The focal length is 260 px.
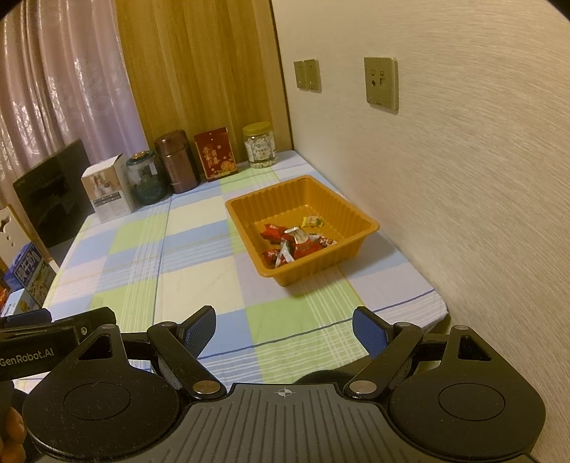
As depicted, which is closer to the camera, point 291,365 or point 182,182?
point 291,365

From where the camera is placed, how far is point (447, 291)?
352 millimetres

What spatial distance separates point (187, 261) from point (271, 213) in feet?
0.722

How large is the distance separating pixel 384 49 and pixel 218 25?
0.632 m

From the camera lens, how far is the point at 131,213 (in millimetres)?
783

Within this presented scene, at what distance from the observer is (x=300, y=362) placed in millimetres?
334

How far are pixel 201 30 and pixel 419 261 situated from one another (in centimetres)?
89.1

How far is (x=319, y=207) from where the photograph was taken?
1.924 ft

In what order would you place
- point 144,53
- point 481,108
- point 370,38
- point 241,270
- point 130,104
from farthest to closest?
point 130,104, point 144,53, point 241,270, point 370,38, point 481,108

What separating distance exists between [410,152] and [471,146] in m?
0.125

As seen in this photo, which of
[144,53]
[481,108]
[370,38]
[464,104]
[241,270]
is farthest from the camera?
[144,53]

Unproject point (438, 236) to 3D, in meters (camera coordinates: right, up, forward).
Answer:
(0.234, 0.017, 0.352)

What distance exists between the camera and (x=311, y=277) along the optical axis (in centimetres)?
45.2

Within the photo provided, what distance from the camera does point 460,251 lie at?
30.9 cm

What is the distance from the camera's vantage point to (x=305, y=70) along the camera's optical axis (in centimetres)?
59.9

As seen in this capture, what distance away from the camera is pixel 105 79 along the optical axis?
1.162m

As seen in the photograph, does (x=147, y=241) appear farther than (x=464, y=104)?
Yes

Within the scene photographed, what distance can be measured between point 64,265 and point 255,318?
660 mm

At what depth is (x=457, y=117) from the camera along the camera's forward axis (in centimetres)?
23.8

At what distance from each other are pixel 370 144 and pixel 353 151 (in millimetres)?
77

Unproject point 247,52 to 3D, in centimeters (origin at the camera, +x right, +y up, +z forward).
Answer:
(-11.3, 64.0, 70.2)

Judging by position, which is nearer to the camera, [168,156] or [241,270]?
[241,270]

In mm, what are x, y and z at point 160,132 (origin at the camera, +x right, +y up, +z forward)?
(-411, 390, 782)
